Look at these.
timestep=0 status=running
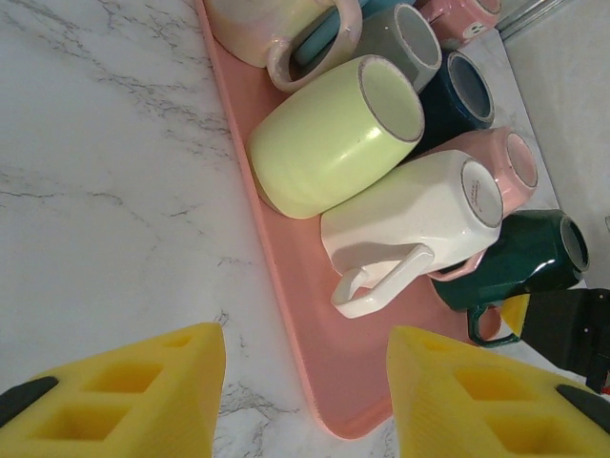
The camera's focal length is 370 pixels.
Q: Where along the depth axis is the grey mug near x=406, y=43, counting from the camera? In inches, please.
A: 10 in
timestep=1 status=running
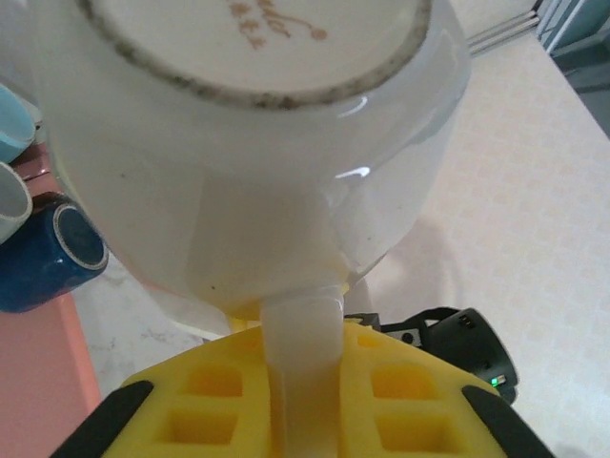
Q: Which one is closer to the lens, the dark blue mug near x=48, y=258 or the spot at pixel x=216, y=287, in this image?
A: the spot at pixel x=216, y=287
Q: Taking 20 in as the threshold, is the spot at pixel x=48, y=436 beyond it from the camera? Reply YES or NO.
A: NO
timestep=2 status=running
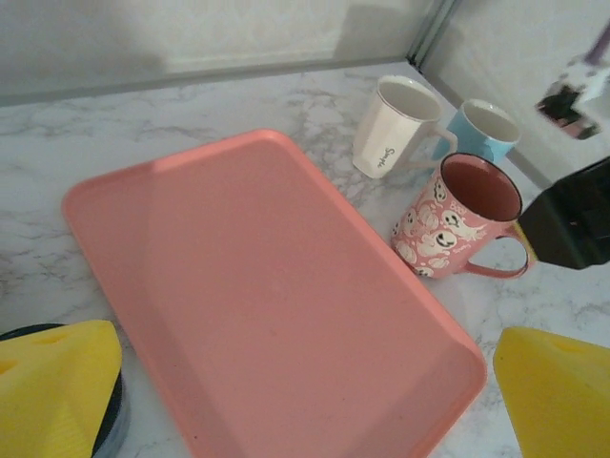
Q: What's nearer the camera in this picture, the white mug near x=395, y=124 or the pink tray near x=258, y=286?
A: the pink tray
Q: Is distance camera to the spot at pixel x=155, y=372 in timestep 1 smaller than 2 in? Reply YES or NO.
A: NO
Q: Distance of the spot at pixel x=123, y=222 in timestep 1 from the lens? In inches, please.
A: 3 in
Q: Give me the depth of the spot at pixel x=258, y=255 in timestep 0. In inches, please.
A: 10 in
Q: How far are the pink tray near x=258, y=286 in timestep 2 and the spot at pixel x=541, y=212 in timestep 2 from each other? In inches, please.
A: 10 in
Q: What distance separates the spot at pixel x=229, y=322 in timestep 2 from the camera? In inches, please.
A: 13 in
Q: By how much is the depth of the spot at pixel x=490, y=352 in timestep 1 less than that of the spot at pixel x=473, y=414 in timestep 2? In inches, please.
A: 4 in
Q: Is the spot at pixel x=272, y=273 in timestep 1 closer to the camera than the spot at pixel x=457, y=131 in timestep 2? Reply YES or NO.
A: YES
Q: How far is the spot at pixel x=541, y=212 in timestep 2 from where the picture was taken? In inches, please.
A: 11 in
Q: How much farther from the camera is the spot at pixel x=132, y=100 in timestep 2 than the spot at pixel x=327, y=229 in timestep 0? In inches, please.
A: 7 in
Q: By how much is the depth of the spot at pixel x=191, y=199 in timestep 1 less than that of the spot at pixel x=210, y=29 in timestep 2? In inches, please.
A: 17 in
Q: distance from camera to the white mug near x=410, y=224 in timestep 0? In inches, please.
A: 9 in
